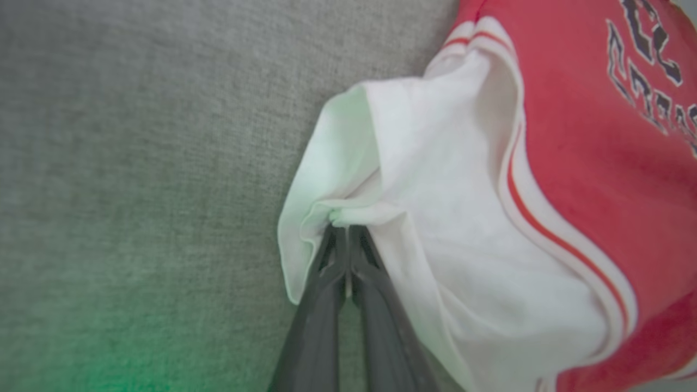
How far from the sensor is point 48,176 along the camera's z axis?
2.35 inches

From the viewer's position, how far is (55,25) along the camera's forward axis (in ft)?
0.197
